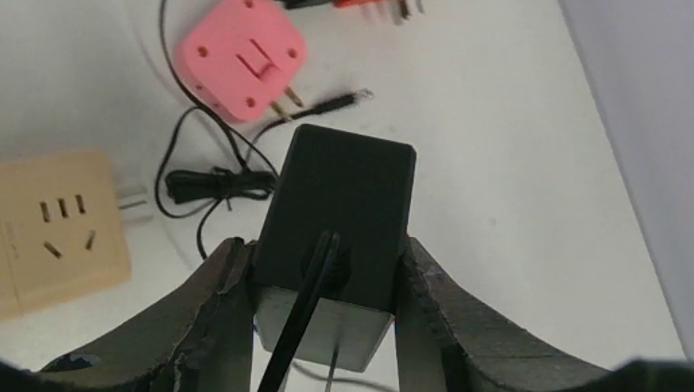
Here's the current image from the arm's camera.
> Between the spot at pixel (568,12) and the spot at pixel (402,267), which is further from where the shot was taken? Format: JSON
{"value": "spot at pixel (568,12)"}
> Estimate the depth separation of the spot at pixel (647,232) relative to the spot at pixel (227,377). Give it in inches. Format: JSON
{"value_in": 15.2}
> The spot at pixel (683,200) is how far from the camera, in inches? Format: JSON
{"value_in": 20.3}
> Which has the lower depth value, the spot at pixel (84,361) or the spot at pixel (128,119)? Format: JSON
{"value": "spot at pixel (84,361)"}
